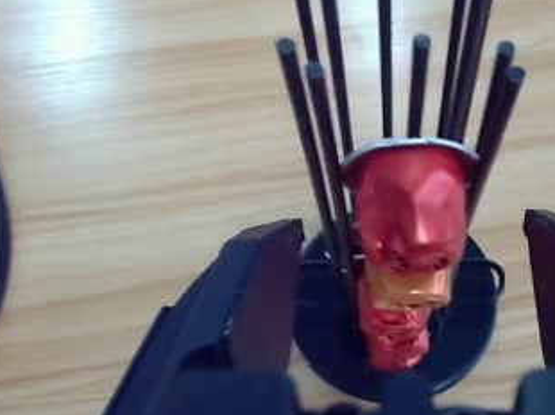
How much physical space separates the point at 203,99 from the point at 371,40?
11.9 cm

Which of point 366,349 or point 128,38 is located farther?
point 128,38

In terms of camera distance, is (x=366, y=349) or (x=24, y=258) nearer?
(x=366, y=349)

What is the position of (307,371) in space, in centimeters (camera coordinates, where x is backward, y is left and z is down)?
(-27.2, -1.4, 8.4)

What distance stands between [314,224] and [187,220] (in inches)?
2.86

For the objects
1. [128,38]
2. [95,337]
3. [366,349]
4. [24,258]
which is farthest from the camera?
[128,38]

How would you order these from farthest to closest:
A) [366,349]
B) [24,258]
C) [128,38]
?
1. [128,38]
2. [24,258]
3. [366,349]

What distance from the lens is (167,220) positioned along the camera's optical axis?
1.076 feet

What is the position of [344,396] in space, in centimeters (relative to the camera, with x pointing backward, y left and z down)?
(-26.2, -3.2, 9.5)

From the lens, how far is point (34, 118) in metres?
0.378

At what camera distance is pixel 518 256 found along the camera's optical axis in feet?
0.918

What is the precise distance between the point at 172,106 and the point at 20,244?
0.118 m

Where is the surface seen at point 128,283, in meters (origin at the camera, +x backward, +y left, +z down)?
(-0.313, 0.079, 0.042)

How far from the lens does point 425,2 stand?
0.380 metres

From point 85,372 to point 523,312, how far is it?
23.0cm

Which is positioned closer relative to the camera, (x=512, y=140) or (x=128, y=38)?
(x=512, y=140)

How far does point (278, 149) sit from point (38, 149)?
14.4cm

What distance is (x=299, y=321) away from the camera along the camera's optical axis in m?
0.280

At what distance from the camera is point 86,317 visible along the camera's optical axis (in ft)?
1.009

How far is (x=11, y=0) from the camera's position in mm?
432

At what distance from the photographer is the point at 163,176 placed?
1.124ft

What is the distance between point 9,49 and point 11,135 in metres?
0.072

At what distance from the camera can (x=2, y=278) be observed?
323 millimetres
